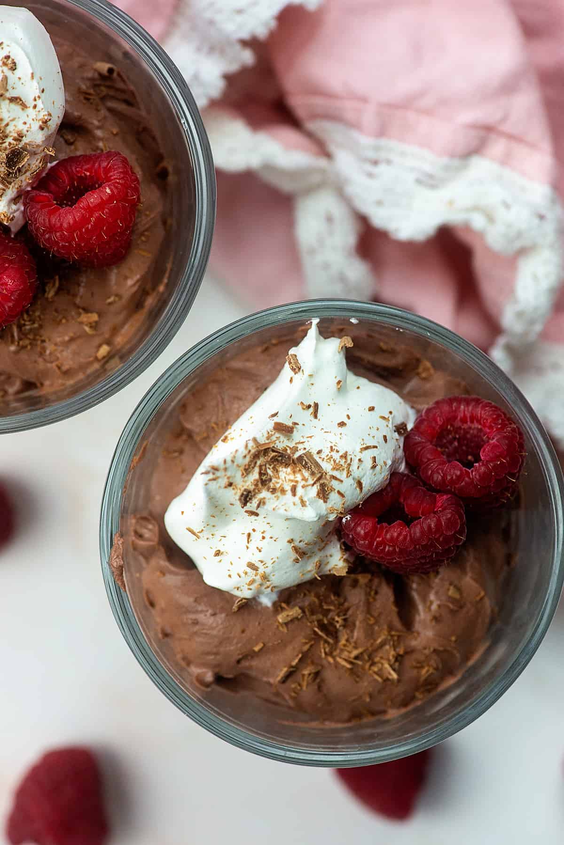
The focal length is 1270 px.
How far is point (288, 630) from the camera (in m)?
0.221
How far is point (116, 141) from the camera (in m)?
0.225
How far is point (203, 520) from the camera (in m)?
0.214
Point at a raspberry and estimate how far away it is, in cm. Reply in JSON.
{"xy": [409, 533], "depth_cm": 20.5}
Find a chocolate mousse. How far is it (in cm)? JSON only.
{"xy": [324, 613], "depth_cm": 22.3}
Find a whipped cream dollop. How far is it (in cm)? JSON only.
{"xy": [289, 475], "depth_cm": 21.0}
